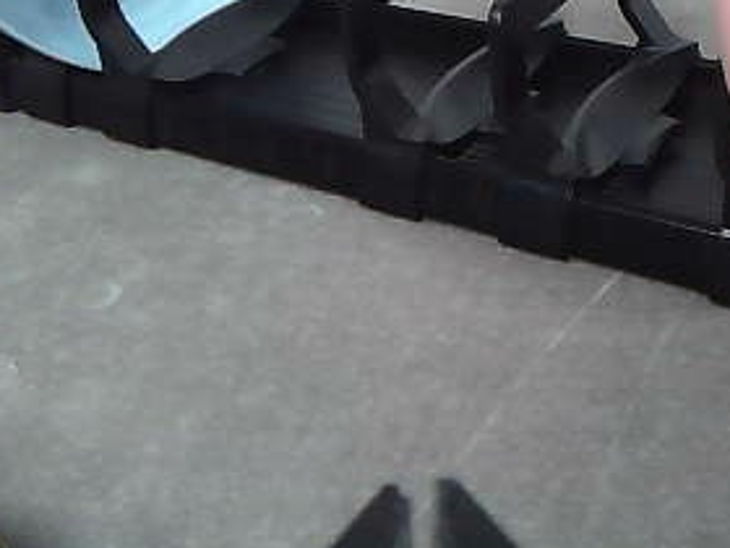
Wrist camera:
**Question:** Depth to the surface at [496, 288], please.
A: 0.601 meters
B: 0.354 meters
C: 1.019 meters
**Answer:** B: 0.354 meters

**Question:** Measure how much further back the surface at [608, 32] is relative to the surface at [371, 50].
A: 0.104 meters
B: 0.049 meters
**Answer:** A: 0.104 meters

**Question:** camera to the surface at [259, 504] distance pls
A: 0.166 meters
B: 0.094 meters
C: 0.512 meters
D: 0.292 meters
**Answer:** D: 0.292 meters

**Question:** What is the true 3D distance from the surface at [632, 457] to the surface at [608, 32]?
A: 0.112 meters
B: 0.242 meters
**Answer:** B: 0.242 meters

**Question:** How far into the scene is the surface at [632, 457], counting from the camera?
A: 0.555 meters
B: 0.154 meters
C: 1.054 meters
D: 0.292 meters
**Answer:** D: 0.292 meters

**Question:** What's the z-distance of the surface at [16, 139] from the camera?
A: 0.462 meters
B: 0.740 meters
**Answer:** A: 0.462 meters

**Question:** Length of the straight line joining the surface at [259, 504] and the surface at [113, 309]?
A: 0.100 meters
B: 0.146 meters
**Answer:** A: 0.100 meters

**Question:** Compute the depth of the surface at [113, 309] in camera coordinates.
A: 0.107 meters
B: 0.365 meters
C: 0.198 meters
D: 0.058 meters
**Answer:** B: 0.365 meters

